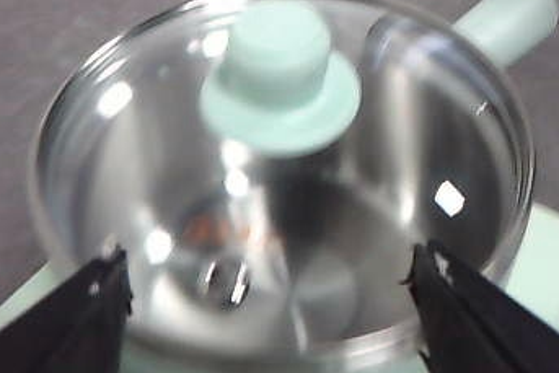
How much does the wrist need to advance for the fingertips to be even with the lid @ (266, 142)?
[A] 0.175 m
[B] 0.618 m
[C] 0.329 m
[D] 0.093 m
D
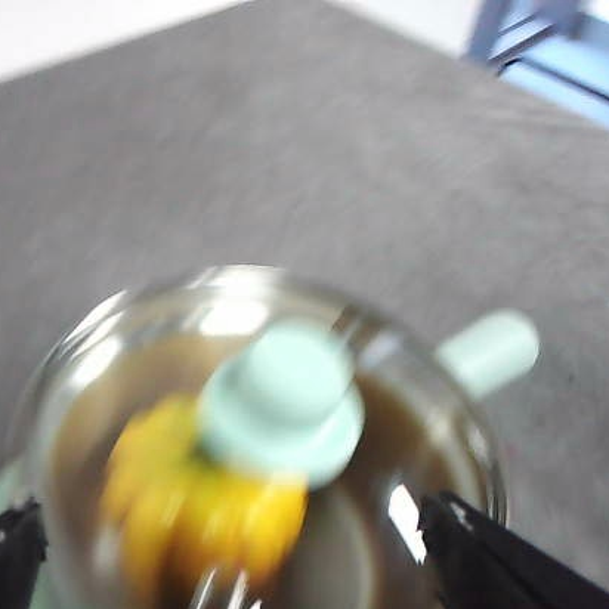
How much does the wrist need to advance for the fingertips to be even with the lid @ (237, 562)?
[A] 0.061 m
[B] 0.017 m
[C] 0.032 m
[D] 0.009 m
A
